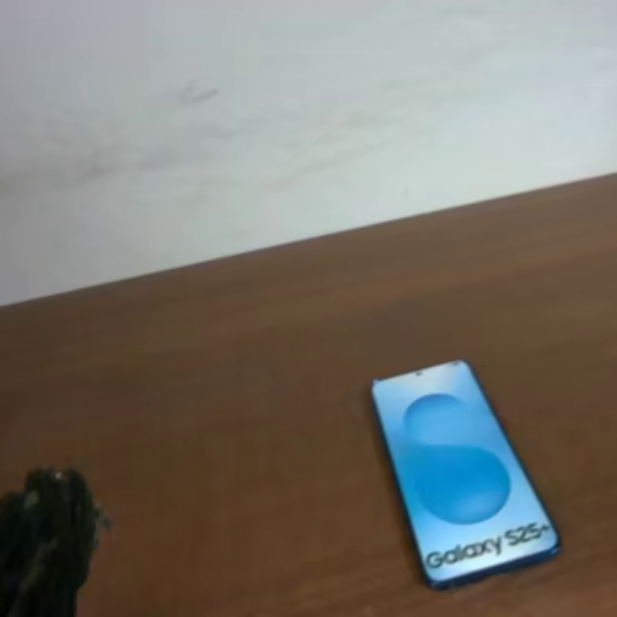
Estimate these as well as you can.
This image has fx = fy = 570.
hand-cam up/down offset from the gripper axis to the phone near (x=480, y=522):
17.5 cm down
forward reach from the fingertips to the phone:
15.8 cm
hand lateral shift for the phone:
6.1 cm right
